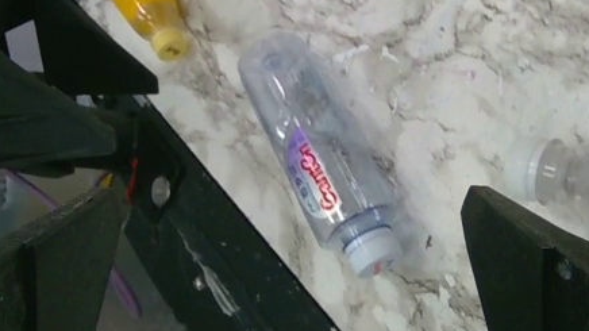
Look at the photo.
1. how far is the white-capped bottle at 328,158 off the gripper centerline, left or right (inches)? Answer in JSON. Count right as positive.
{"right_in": 0.7}
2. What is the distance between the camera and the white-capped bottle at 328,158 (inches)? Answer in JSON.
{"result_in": 14.4}
